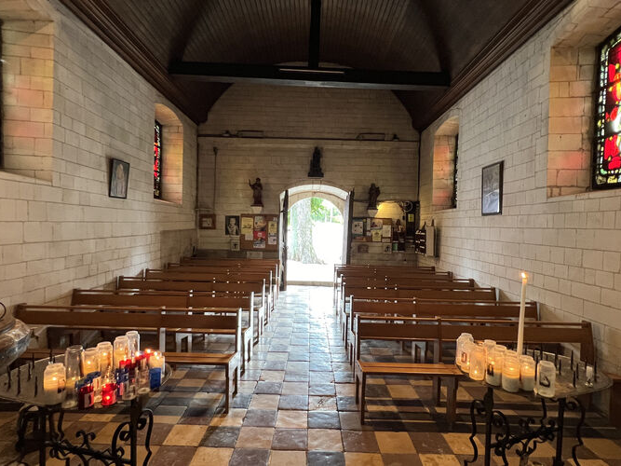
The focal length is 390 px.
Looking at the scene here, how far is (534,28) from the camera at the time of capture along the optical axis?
14.9 ft

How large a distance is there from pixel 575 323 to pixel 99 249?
539cm

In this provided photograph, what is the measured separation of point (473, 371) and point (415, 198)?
319 inches

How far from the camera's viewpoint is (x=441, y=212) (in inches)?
313

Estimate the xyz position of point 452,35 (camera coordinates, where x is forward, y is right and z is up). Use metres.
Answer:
(6.19, 2.23, 3.08)

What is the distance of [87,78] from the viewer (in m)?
4.73

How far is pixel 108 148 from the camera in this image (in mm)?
5312

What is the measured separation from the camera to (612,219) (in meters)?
3.36

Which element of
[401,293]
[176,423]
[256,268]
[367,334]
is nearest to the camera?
[176,423]

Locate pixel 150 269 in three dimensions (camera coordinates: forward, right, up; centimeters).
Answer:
(668, -272, -62)

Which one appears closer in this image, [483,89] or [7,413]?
[7,413]

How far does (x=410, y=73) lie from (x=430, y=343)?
4890mm

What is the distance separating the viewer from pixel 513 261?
493 centimetres

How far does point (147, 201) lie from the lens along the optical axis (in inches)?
262

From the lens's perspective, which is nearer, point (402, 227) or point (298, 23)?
point (298, 23)

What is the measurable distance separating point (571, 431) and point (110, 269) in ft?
17.7

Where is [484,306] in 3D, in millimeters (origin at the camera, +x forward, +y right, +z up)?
(4524, 1989, -835)

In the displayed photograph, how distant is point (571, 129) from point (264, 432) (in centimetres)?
426

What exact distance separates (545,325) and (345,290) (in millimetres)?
2426

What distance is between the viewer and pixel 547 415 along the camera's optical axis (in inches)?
129

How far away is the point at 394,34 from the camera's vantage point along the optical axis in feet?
24.0

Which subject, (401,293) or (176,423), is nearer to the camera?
(176,423)

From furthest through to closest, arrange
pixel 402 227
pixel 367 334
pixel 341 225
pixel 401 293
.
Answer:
pixel 341 225
pixel 402 227
pixel 401 293
pixel 367 334
